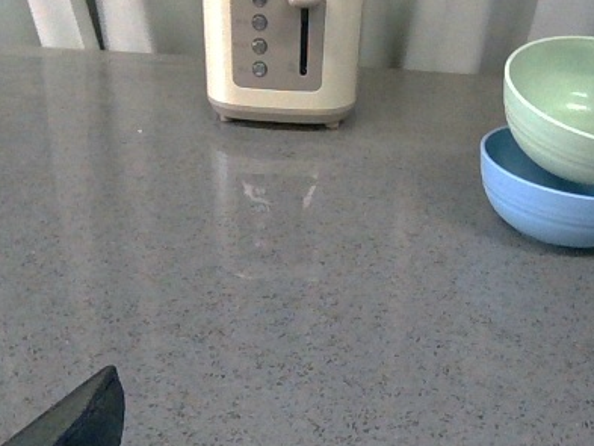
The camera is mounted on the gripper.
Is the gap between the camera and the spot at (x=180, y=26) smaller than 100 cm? Yep.
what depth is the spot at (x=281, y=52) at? About 55.4 cm.
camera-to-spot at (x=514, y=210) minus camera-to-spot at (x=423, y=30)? About -37.8 cm.
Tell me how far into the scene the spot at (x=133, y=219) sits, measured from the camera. About 44.8 cm.
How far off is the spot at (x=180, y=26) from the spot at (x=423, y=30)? About 32.5 cm.
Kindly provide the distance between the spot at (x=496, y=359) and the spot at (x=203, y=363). About 15.7 cm.
